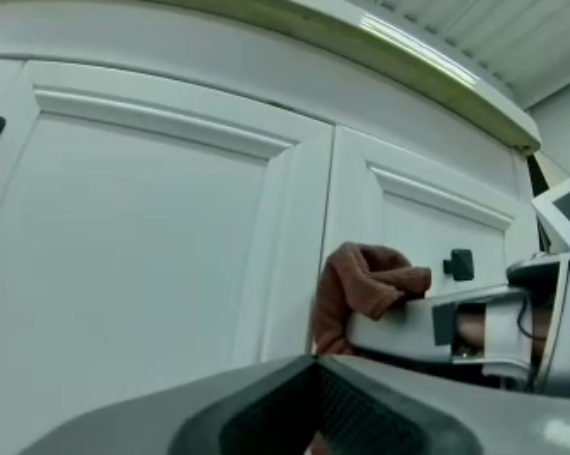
(1) Need depth of the surface at <500, 281> from the camera. Tell me briefly.
Solution: Its depth is about 24.0cm.
(2) Distance from camera to the surface at <445, 204>: does it exceed 17cm? Return a boolean.
Solution: true
(3) How far into the scene is the cloth at <365, 286>, counting from the camera? Tell me briefly.
Solution: The camera is 13.4cm from the cloth at <365, 286>.
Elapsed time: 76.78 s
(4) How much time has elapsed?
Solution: 76.78 s
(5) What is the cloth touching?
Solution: The white cabinet doors
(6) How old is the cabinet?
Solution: The photo can't show how old the cabinet is.
(7) Looking at this photo, what's the depth of the surface at <380, 154>? Tell me briefly.
Solution: About 22.0cm from the camera.
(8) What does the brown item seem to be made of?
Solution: It seems to be made of soft fabric.
